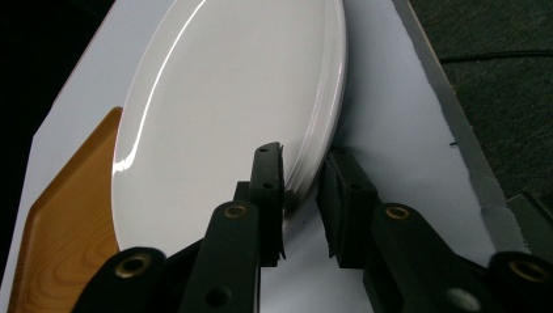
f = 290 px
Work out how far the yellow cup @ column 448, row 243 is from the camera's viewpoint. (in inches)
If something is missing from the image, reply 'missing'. missing
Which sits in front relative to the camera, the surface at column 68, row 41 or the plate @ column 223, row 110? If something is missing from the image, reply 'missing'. The plate @ column 223, row 110
